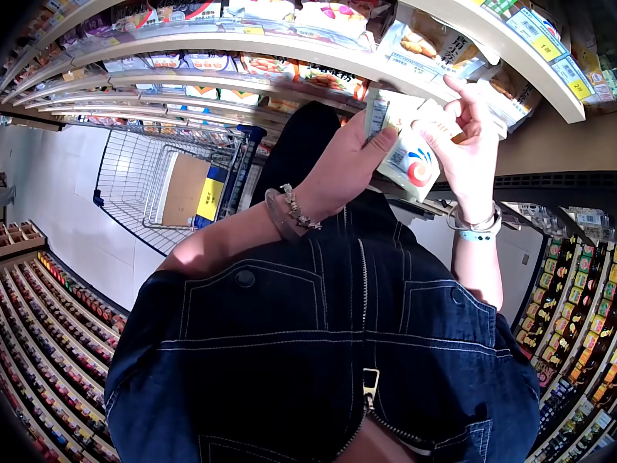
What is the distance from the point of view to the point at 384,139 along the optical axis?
0.646ft

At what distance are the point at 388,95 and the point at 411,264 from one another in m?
0.16

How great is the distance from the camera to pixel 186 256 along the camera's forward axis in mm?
243

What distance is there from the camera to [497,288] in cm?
24.2

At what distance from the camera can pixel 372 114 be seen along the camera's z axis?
19.9 cm

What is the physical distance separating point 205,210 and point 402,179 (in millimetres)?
809

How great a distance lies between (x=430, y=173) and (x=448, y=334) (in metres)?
0.15

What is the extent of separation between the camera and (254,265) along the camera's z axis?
0.18 m

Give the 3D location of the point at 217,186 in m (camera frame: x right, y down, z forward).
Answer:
(-0.348, -0.168, 0.848)

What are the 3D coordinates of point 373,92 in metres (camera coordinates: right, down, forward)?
(0.059, -0.130, 0.188)

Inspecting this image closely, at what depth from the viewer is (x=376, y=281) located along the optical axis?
18.5 centimetres

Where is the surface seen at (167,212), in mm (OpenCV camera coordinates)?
(-483, -65, 711)

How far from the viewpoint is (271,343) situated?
14.5 cm

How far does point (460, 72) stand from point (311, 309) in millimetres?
383

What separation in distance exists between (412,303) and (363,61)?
0.36 metres

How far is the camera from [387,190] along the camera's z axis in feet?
0.76

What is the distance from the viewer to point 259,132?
565 millimetres

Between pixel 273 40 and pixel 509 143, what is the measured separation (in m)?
0.48
